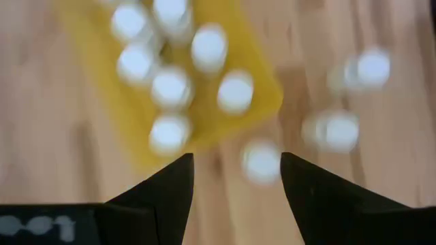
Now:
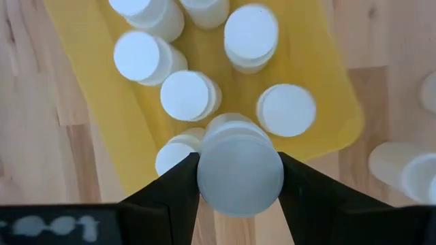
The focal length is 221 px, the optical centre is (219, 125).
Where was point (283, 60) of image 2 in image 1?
[235, 65]
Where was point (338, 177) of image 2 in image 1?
[283, 146]
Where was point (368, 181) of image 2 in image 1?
[304, 146]
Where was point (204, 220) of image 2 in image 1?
hidden
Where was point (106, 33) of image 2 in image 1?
[102, 52]
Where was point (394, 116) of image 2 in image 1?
[314, 99]
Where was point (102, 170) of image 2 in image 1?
[101, 160]
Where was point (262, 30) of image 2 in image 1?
[216, 43]
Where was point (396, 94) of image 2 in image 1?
[312, 84]
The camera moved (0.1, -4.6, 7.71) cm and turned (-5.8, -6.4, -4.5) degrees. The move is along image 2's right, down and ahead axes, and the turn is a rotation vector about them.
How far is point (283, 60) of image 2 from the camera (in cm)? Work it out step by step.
Same point in image 1: (235, 65)
Lens distortion: small
With the camera's turn undone = (235, 65) rotated by (5.8, 6.4, 4.5) degrees = (267, 42)
Shift in y = 42 - 60 = -18 px
Pixels from centre = 42 - 125 = -83 px
Depth = (focal length × move down - pixels from centre × move ahead) / shift = (221 × (-4.6) - (-83) × 7.71) / (-18) = (-1016.6 - (-639.93)) / (-18) = -376.67 / (-18) = 20.9 cm
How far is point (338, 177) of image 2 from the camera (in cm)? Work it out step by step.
Same point in image 1: (283, 146)
Lens distortion: small
With the camera's turn undone = (283, 146) rotated by (5.8, 6.4, 4.5) degrees = (309, 130)
Shift in y = 130 - 177 = -47 px
Pixels from centre = 130 - 125 = 5 px
Depth = (focal length × move down - pixels from centre × move ahead) / shift = (221 × (-4.6) - 5 × 7.71) / (-47) = (-1016.6 - 38.55) / (-47) = -1055.15 / (-47) = 22.5 cm
